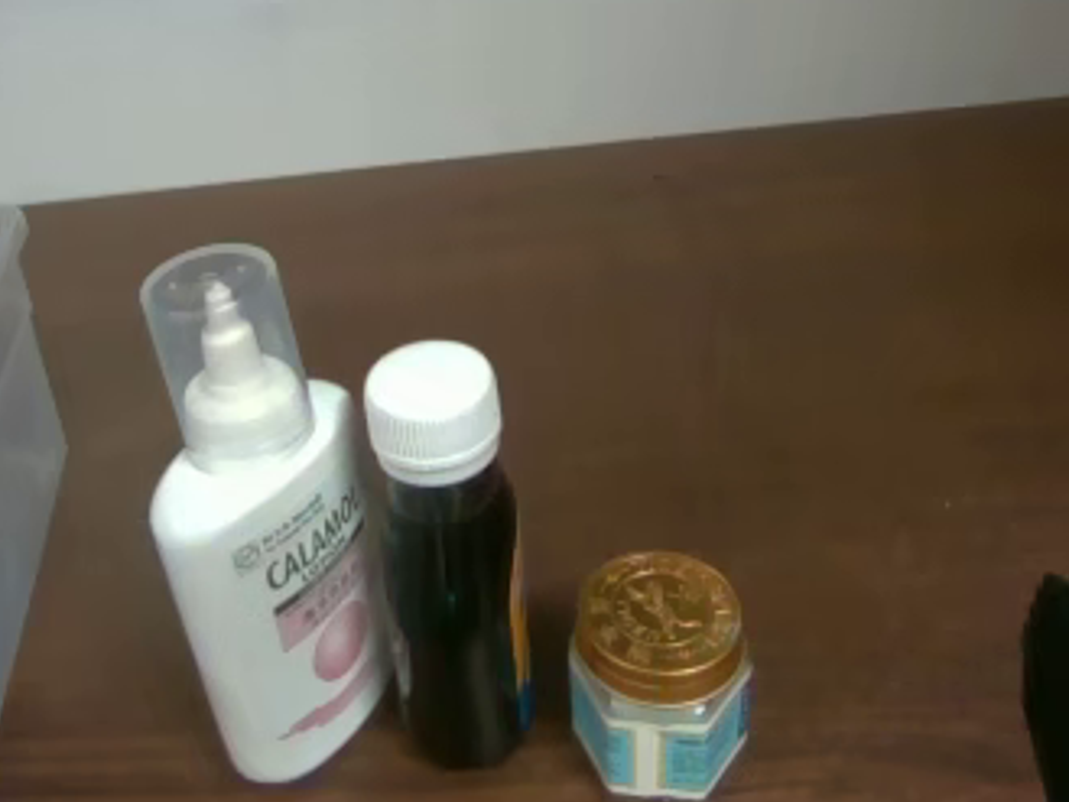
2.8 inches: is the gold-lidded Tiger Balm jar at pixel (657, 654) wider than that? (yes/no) no
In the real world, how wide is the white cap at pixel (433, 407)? about 1.1 inches
